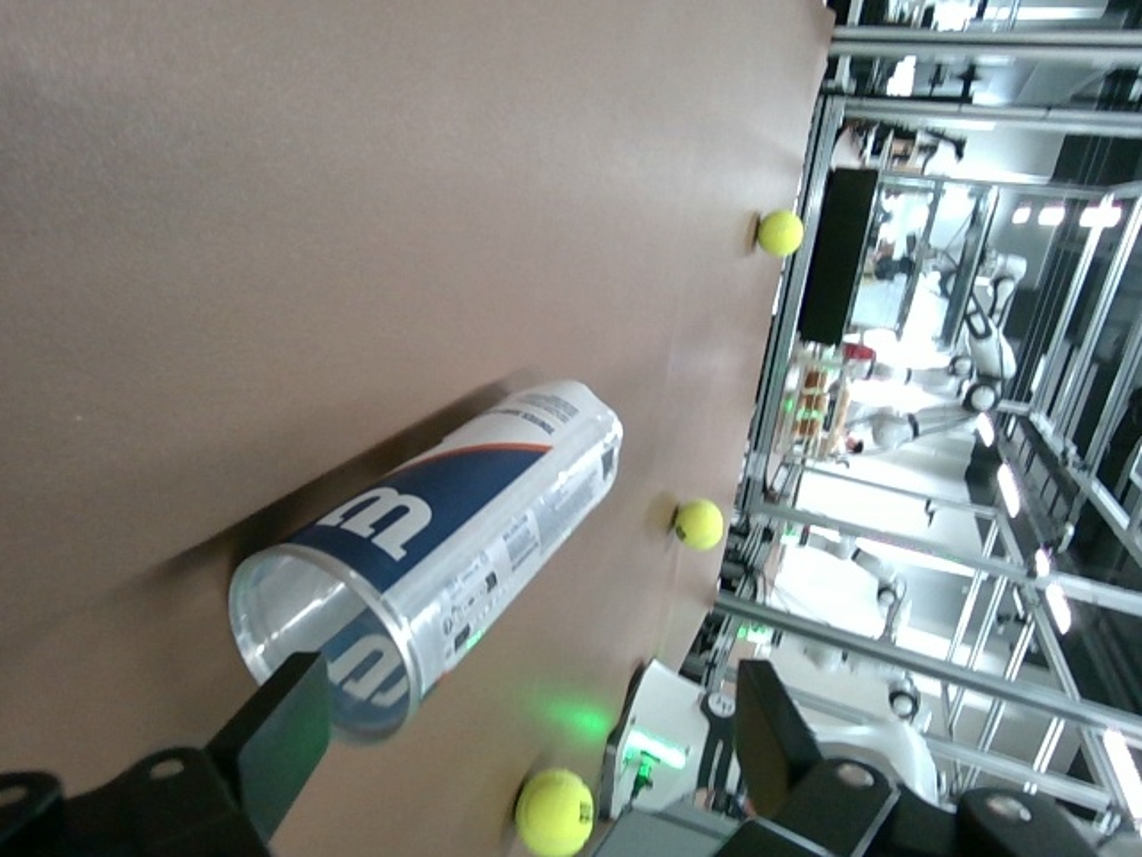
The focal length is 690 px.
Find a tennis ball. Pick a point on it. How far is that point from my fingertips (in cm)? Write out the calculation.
Where the fingertips would meet: at (533, 697), depth: about 16.4 cm
Tennis ball: at (557, 804), depth: about 56.6 cm
Forward = object depth - fingertip depth = 56.6 - 16.4 = 40.2 cm
Right of the fingertips: about -0.5 cm
Down from the fingertips: about 24.1 cm
Total distance = sqrt(forward^2 + right^2 + down^2) = sqrt(40.2^2 + (-0.5)^2 + 24.1^2) = 46.9 cm
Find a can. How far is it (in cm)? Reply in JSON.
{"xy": [398, 579], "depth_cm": 22.8}
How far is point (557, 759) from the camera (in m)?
0.676
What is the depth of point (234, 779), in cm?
11.3
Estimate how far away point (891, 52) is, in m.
1.273
